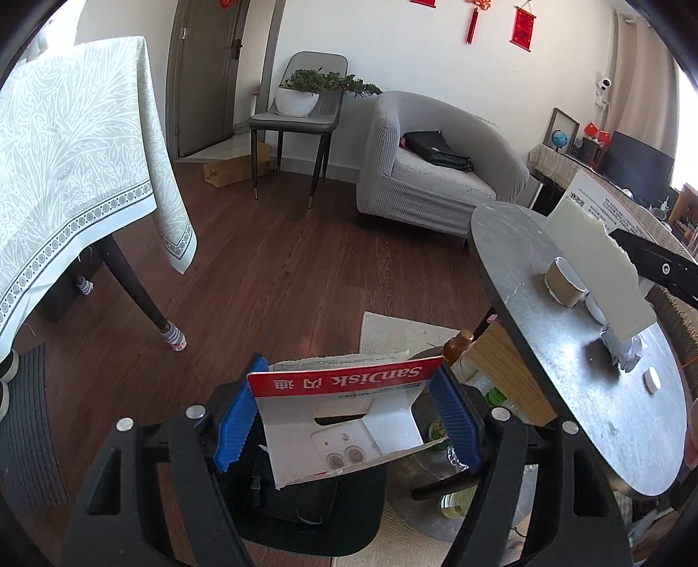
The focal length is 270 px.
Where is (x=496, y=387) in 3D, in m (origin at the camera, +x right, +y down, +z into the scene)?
(0.206, 0.135, 0.310)

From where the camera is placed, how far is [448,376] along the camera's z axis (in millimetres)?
97

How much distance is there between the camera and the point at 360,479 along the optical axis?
357 millimetres

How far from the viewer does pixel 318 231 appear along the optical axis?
3.759ft

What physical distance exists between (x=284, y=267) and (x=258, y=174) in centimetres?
89.9

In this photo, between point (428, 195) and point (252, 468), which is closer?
point (252, 468)

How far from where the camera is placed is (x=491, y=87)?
3.496 feet

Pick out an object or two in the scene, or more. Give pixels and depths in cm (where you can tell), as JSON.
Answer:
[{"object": "round worktop", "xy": [589, 401]}, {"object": "black bin", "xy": [306, 502], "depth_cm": 41.6}]

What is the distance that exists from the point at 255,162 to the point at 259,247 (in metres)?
0.517

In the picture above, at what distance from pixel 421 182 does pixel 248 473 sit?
3.559 ft

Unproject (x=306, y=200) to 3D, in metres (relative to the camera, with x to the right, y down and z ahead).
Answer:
(-0.214, -0.468, 1.349)

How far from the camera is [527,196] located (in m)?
1.311

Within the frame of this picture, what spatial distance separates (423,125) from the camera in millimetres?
1220

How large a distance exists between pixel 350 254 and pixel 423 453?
31.20 inches

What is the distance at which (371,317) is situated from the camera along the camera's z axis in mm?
836

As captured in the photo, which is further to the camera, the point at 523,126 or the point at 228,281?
the point at 523,126

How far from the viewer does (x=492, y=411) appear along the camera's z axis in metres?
0.071
